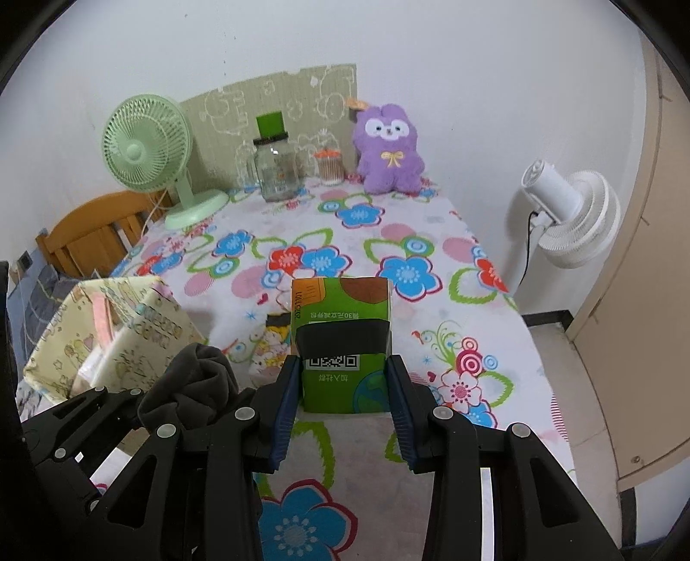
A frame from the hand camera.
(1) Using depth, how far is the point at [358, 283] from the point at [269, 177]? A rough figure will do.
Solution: roughly 44 centimeters
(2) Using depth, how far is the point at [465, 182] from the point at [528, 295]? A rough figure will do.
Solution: roughly 63 centimeters
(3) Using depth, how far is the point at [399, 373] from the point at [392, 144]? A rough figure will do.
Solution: roughly 49 centimeters
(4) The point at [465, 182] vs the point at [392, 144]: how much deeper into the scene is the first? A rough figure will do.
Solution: roughly 16 centimeters
